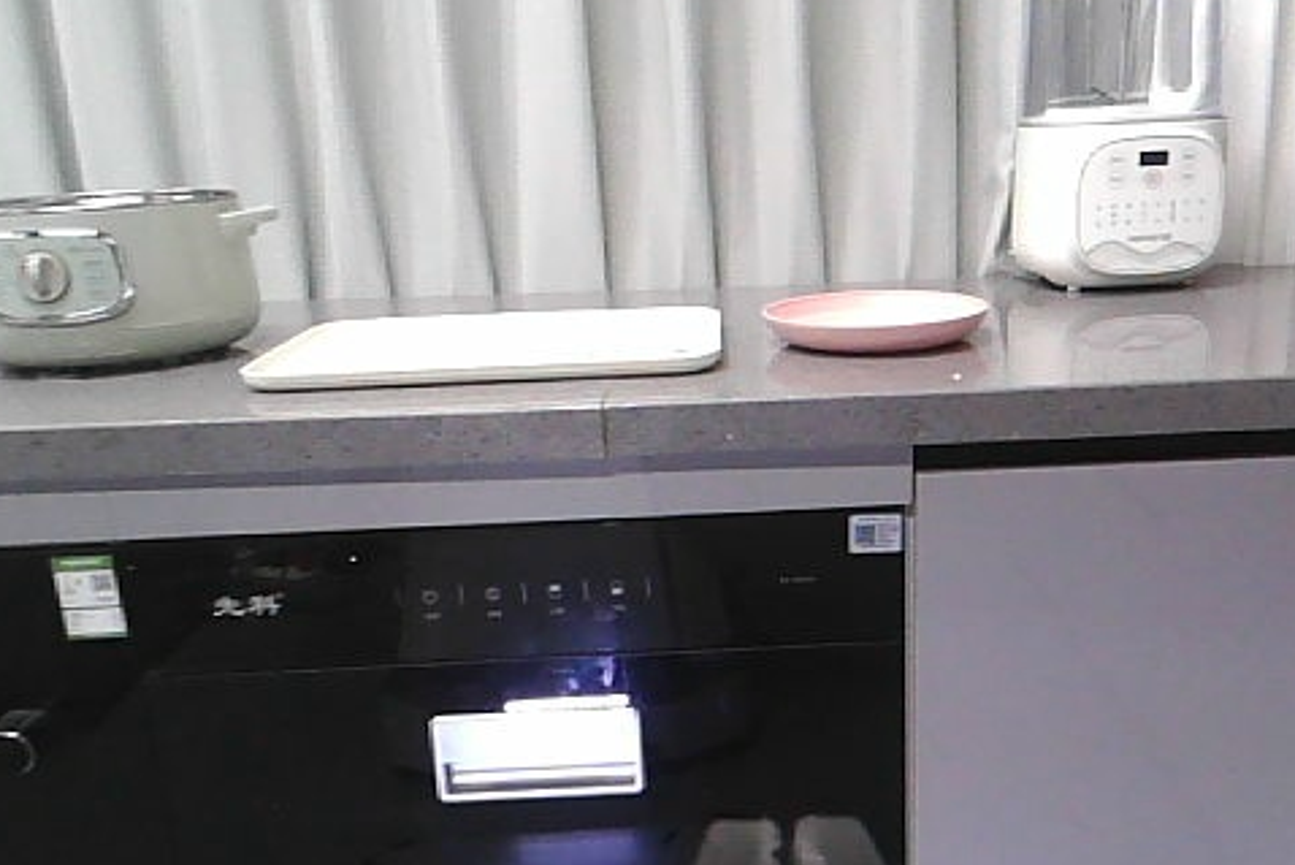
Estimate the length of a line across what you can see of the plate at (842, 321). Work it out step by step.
Physical size: about 17.7 cm
Edges: (768, 321), (979, 321)
Apparent size = 979 - 768 = 211 px
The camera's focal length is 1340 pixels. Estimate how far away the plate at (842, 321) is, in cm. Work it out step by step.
Distance from the camera = focal length * physical size / apparent size = 1340 * 17.7 / 211 = 112.4 cm
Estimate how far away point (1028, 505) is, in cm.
101.1
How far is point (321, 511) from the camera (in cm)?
101.5
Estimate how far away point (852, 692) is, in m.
1.064
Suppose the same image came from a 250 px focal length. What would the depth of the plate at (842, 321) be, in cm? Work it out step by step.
Distance from the camera = focal length * physical size / apparent size = 250 * 17.7 / 211 = 21.0 cm
